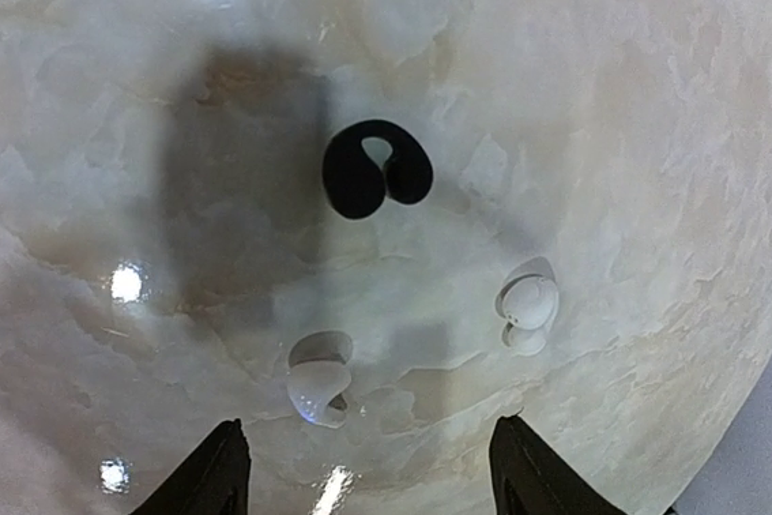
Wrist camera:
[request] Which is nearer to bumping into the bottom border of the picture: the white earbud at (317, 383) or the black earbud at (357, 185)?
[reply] The white earbud
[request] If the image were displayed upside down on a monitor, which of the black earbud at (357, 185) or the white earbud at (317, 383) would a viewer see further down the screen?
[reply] The black earbud
